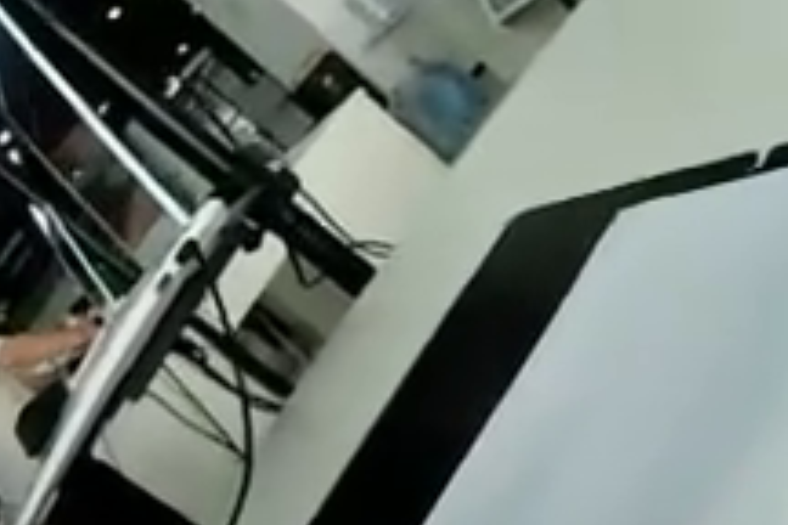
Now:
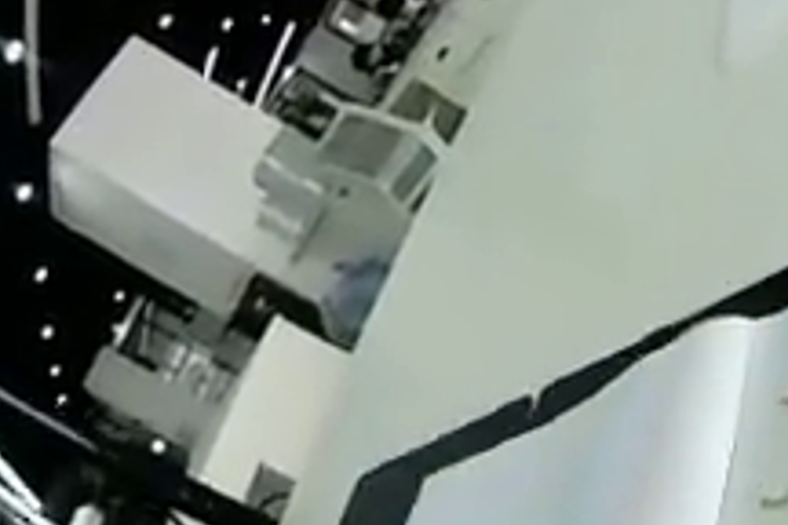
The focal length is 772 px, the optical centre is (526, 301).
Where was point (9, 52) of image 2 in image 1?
out of view
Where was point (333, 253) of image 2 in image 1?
[412, 47]
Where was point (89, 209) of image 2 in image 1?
out of view
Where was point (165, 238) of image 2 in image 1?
[248, 0]
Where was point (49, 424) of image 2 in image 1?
[172, 124]
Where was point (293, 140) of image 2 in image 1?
out of view
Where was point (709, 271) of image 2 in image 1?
out of view
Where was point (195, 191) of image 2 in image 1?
out of view
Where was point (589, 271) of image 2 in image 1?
out of view
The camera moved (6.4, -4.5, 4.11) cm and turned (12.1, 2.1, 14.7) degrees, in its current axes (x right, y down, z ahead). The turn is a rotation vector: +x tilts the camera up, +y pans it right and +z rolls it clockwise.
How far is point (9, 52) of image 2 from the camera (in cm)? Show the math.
Match in image 1: out of view, so can't triangulate
Depth ≈ 325.5 cm
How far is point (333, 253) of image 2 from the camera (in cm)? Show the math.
Match in image 1: (412, 47)
Lens distortion: too large to triangulate
Depth ≈ 410.2 cm
